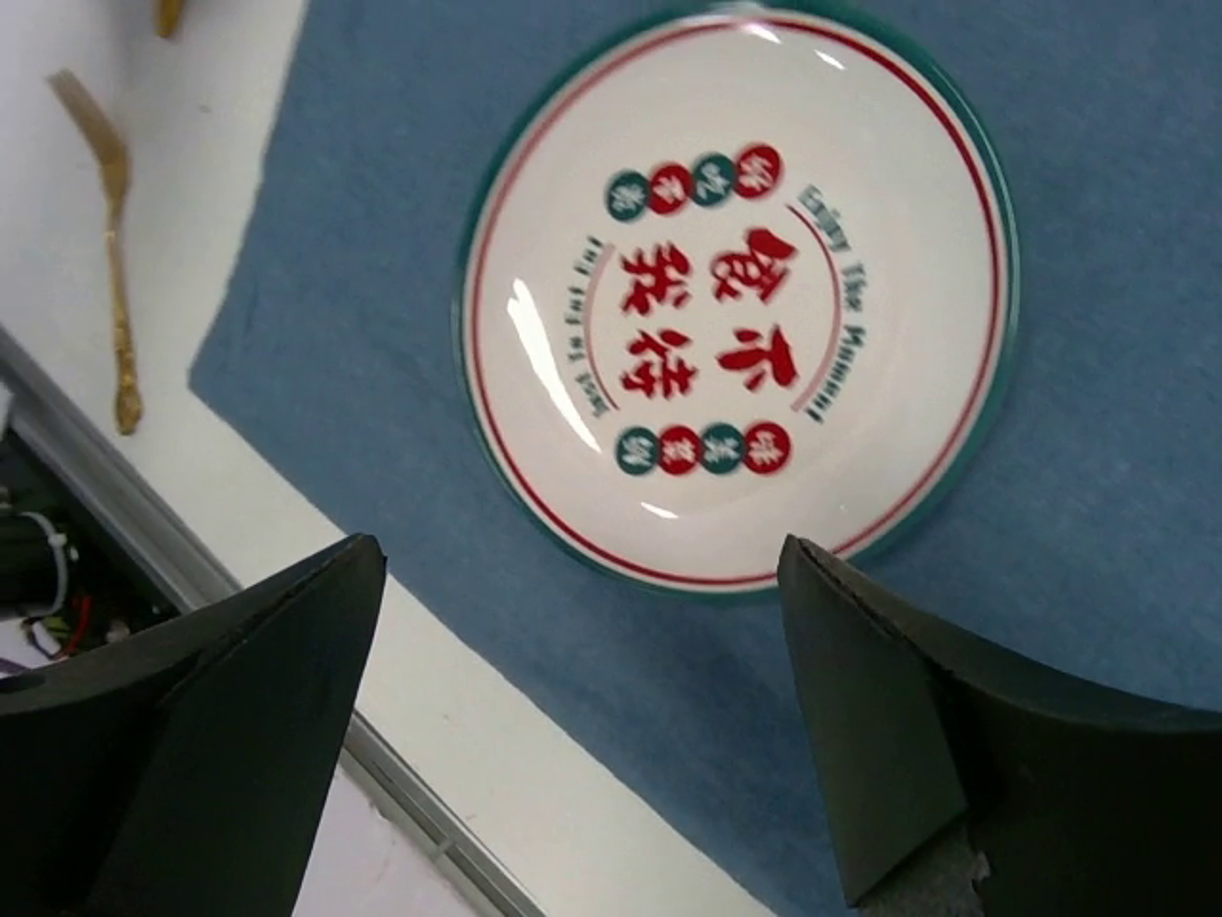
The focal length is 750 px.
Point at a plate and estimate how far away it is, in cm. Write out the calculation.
Position in the image: (739, 297)
Opposite edges: (458, 327), (1017, 271)
Apparent span = √((1017 - 458)² + (327 - 271)²) = 562 px
Physical span ≈ 19.6 cm
Distance from the camera = focal length × physical span / apparent span = 750 × 19.6 / 562 = 26.2 cm
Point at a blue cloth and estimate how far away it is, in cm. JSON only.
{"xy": [1075, 543], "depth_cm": 22.0}
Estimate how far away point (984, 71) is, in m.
0.22
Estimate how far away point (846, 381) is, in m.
0.24
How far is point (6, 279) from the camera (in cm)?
50.5
